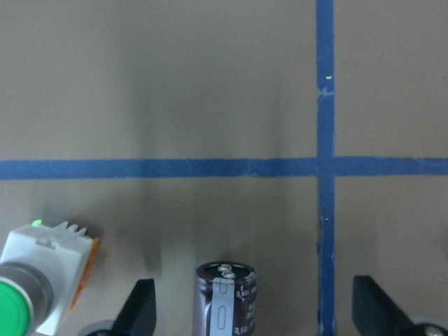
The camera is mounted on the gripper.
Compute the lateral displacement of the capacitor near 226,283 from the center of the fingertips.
1.2cm to the left
